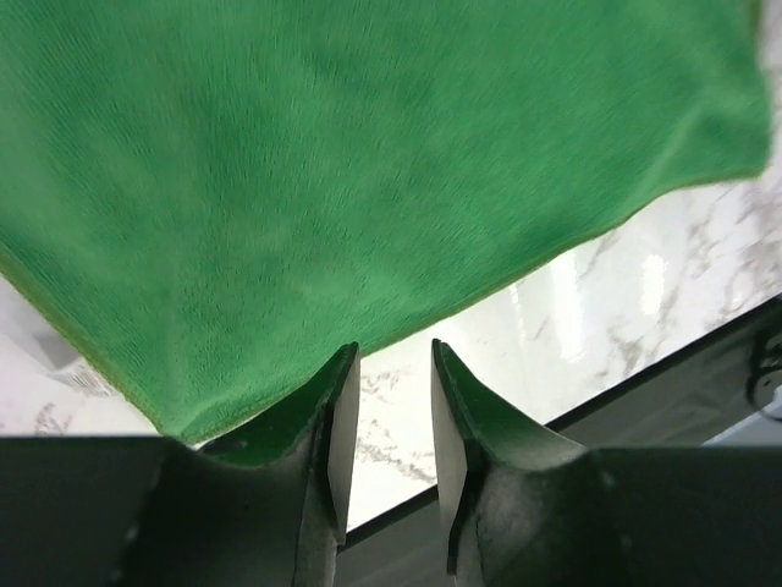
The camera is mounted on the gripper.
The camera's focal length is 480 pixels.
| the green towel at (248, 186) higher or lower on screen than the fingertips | higher |
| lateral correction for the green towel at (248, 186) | left |
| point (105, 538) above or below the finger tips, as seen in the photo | below |
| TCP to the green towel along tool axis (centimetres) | 4.2 |
